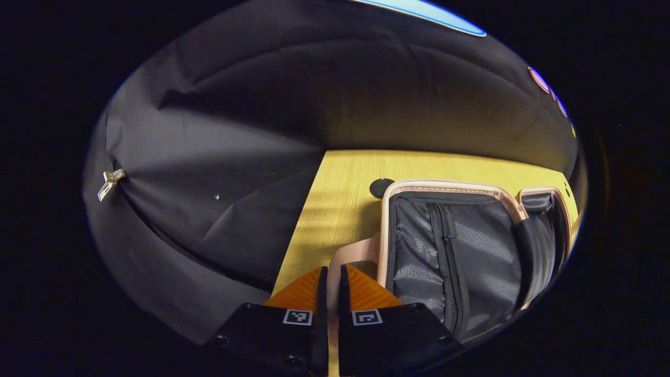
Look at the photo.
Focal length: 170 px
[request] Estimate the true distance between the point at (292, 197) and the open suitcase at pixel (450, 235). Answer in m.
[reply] Around 0.357 m.
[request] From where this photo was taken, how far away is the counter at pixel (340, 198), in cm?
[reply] It's roughly 31.1 cm from the lens.
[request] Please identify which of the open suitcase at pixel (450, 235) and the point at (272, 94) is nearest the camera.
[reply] That would be the open suitcase at pixel (450, 235).
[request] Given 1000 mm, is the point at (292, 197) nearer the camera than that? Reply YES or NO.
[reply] YES
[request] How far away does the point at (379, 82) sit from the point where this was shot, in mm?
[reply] Somewhere near 194 mm.
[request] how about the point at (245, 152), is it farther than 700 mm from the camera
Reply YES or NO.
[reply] NO
